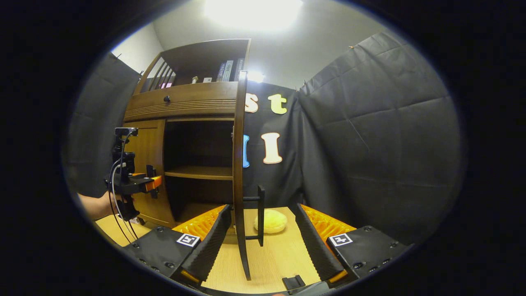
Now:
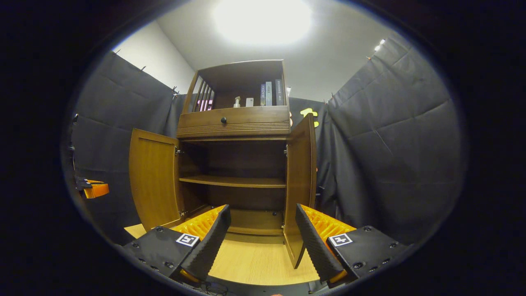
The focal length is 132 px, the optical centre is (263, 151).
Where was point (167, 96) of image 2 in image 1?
[132, 81]
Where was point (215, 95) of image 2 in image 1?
[175, 78]
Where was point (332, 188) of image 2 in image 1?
[298, 180]
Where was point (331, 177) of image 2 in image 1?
[297, 169]
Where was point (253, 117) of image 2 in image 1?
[199, 94]
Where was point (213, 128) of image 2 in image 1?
[157, 108]
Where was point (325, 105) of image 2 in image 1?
[296, 92]
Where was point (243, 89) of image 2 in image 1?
[204, 70]
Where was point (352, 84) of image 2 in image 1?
[328, 72]
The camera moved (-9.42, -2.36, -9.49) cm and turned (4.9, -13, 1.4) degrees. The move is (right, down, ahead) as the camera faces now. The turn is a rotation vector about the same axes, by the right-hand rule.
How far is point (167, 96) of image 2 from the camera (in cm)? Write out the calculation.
Same point in image 1: (132, 81)
Lens distortion: too large to triangulate
Depth ≈ 111.8 cm
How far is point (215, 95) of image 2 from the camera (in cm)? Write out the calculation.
Same point in image 1: (175, 78)
Lens distortion: too large to triangulate
Depth ≈ 93.2 cm
